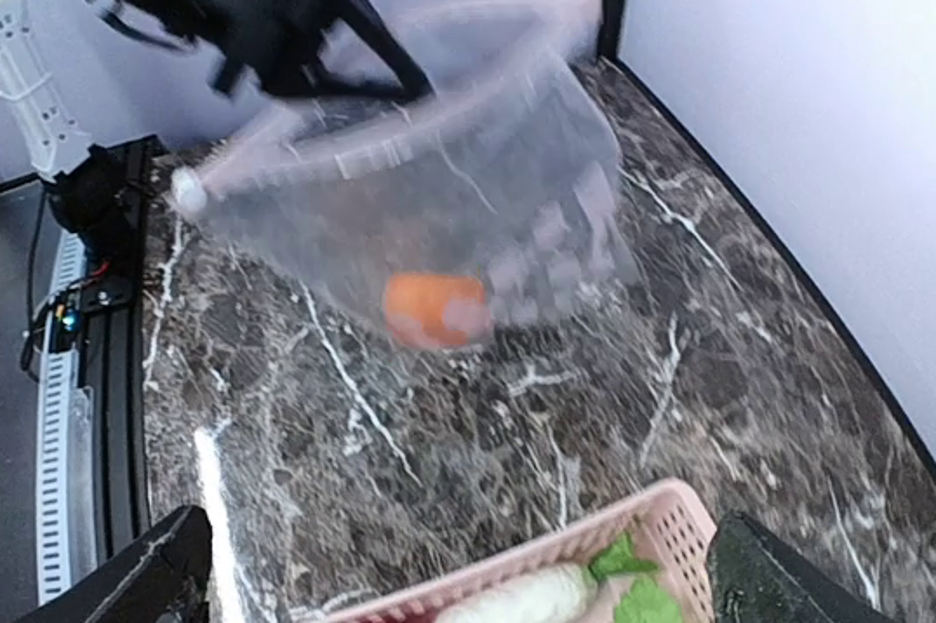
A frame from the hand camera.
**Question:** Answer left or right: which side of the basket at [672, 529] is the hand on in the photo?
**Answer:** left

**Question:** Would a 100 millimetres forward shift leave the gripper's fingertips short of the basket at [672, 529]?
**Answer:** yes

